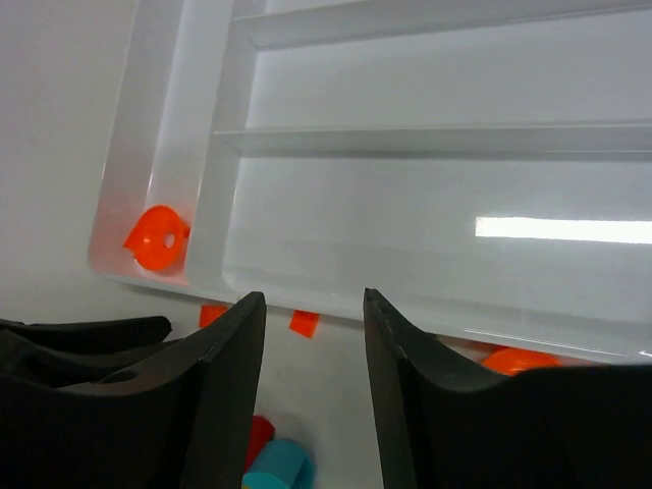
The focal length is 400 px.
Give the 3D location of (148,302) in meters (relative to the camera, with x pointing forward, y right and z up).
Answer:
(0.309, -0.138, -0.042)

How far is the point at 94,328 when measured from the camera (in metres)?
0.223

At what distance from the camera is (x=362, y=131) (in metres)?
0.229

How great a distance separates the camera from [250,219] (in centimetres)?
27.8

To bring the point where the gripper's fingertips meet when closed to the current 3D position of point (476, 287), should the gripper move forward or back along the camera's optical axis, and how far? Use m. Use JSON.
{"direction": "forward", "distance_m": 0.069}

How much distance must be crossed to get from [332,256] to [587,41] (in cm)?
18.2

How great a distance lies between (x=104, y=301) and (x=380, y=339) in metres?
0.302

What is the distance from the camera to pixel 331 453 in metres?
0.238

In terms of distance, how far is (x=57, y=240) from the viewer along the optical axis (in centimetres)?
36.0

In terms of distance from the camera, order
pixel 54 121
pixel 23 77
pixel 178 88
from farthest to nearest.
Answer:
pixel 23 77
pixel 54 121
pixel 178 88

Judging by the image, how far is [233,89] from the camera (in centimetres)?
27.4

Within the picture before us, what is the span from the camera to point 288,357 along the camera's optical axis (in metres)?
0.257

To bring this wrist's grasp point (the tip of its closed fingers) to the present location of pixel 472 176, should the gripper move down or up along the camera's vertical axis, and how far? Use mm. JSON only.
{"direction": "up", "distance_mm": 59}

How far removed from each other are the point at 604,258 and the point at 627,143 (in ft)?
0.190

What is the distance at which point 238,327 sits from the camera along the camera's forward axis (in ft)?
0.345

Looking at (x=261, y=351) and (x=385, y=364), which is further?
(x=261, y=351)

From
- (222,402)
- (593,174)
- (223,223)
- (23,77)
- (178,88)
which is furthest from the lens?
(23,77)

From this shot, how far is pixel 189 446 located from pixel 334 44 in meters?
0.269

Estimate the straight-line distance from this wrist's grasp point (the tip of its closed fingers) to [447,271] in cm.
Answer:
10.4

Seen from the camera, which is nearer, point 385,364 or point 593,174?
point 385,364

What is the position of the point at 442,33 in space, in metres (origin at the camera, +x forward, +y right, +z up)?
(0.243, 0.070, 0.131)

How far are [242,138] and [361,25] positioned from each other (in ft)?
0.344

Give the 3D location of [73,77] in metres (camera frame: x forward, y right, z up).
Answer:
(0.384, -0.246, 0.164)

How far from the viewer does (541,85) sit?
217 millimetres

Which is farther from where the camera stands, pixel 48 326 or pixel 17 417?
pixel 48 326

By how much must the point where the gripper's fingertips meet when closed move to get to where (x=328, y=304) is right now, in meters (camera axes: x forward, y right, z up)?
(0.102, 0.005, -0.016)

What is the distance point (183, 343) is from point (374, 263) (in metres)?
0.159
